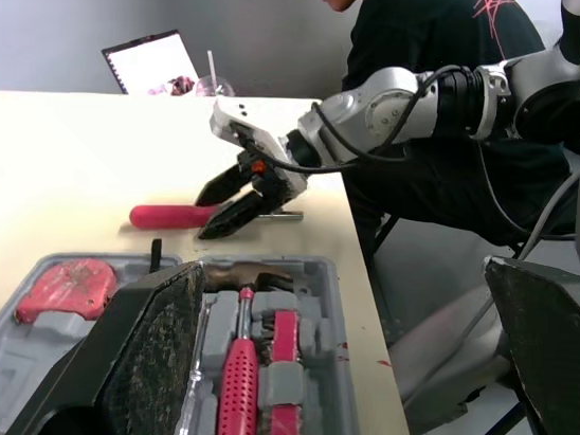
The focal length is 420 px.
| the surface at (138, 84) distance from lens (inches) | 41 |
| deeper object, the surface at (539, 301) vs the surface at (188, 433) | surface at (188, 433) |
| nearest pick (the surface at (147, 217), the surface at (271, 290)) | surface at (271, 290) |
